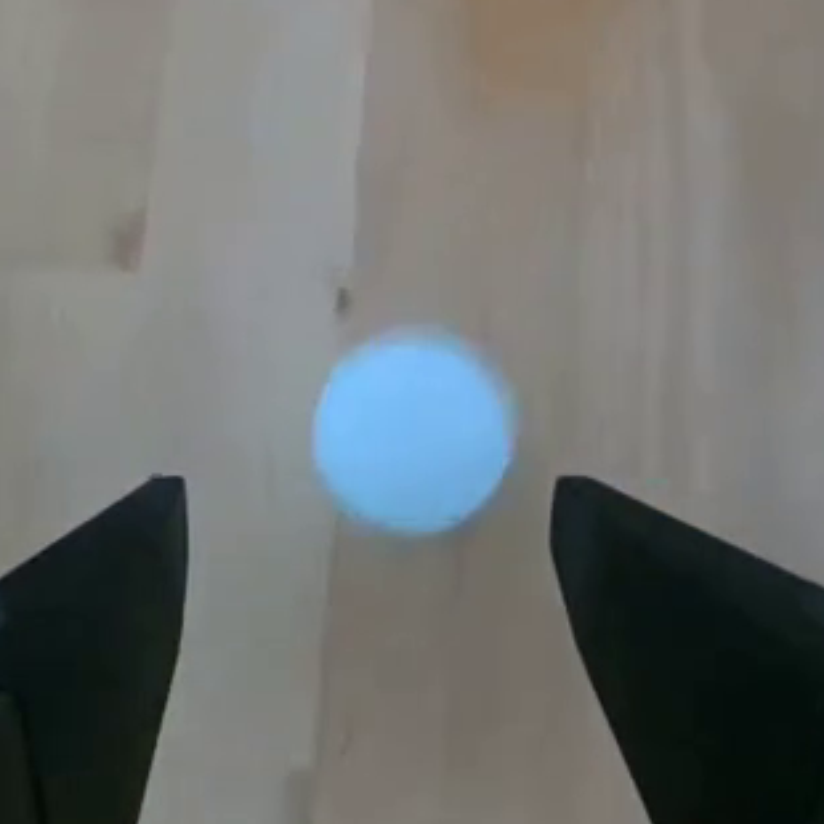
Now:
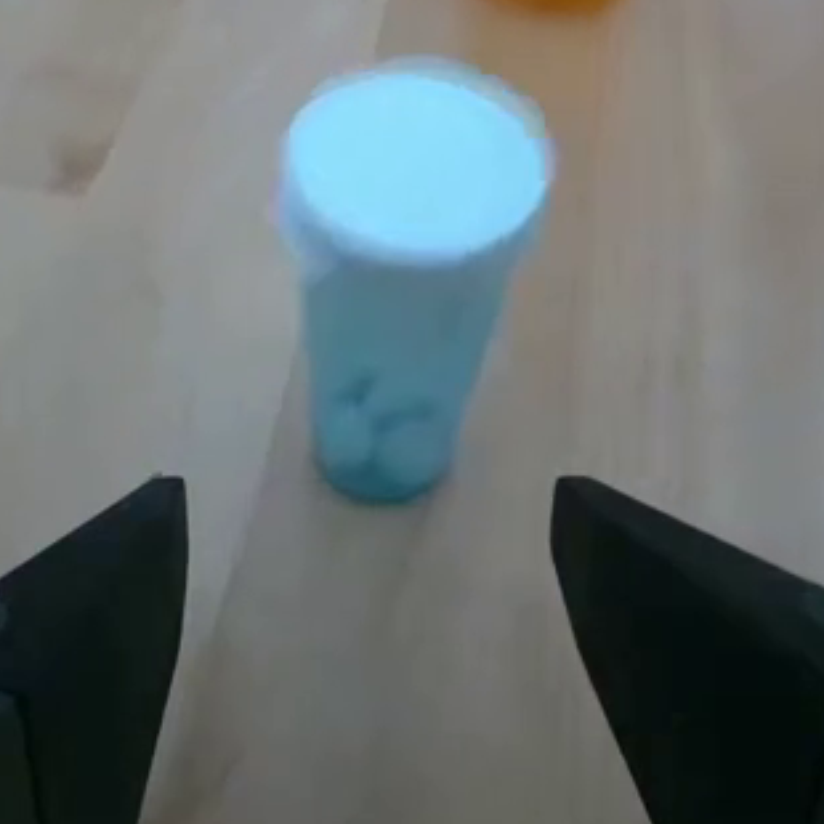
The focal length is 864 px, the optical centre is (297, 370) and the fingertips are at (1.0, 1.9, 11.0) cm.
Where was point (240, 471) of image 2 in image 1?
[318, 507]
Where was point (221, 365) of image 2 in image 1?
[287, 415]
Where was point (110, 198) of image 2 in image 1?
[162, 267]
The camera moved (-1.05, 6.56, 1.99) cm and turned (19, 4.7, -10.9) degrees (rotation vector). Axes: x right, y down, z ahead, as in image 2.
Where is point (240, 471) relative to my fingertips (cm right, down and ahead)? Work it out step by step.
Match in image 1: (318, 507)
Lens distortion: small
With the camera's turn undone = (318, 507) rotated by (-19, -4.7, 10.9) degrees = (186, 823)
Shift in y = 823 - 471 = 352 px
Pixels from centre = 823 - 370 = 453 px
Depth = (focal length * move down - pixels from centre * move ahead) / shift = (864 * 6.56 - 453 * 1.99) / 352 = (5667.84 - 901.47) / 352 = 4766.37 / 352 = 13.5 cm
Right of the camera = (x - centre x) * depth / focal length = (240 - 297) * 13.5 / 864 = -0.9 cm
Down from the camera = (y - centre y) * depth / focal length = (471 - 370) * 13.5 / 864 = 1.6 cm
Offset = (right, down, depth) - fingertips = (-0.9, 1.6, 13.5) - (1.0, 1.9, 11.0) = (-1.9, -0.3, 2.5) cm
If I closed now, would that point be between the fingertips? no
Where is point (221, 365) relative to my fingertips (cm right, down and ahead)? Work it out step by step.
Match in image 1: (287, 415)
Lens distortion: small
With the camera's turn undone = (287, 415) rotated by (-19, -4.7, 10.9) degrees = (174, 708)
Shift in y = 708 - 365 = 343 px
Pixels from centre = 708 - 370 = 338 px
Depth = (focal length * move down - pixels from centre * move ahead) / shift = (864 * 6.56 - 338 * 1.99) / 343 = (5667.84 - 672.62) / 343 = 4995.22 / 343 = 14.6 cm
Right of the camera = (x - centre x) * depth / focal length = (221 - 297) * 14.6 / 864 = -1.3 cm
Down from the camera = (y - centre y) * depth / focal length = (365 - 370) * 14.6 / 864 = -0.1 cm
Offset = (right, down, depth) - fingertips = (-1.3, -0.1, 14.6) - (1.0, 1.9, 11.0) = (-2.3, -2.0, 3.6) cm
If I closed now, would that point be between the fingertips? no
